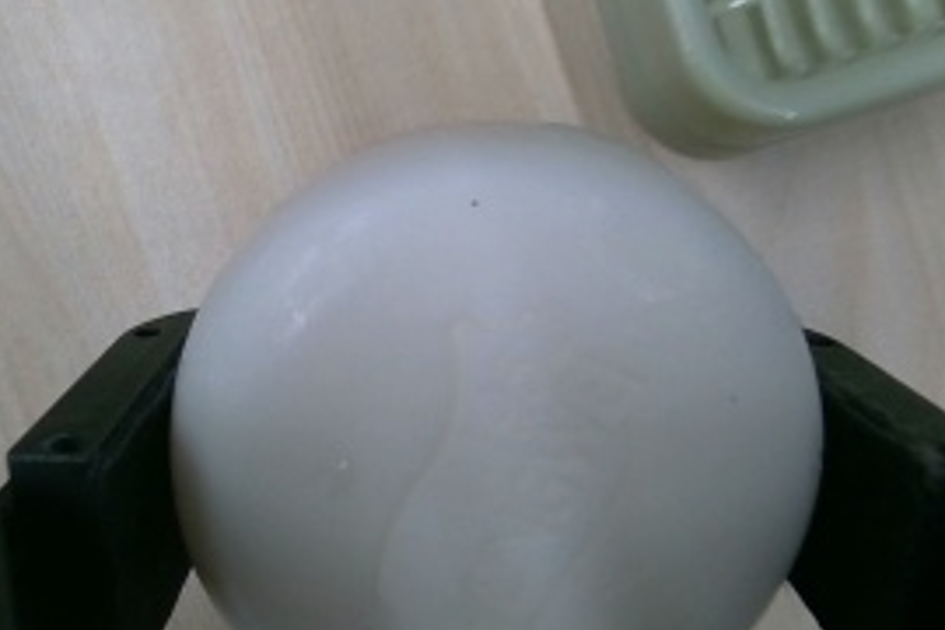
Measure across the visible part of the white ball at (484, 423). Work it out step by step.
Real size: about 6.1 cm
Edges: (176, 423), (817, 423)
Apparent size = 817 - 176 = 641 px
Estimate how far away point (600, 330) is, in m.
0.065
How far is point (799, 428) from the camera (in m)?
0.070
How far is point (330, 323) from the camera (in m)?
0.067
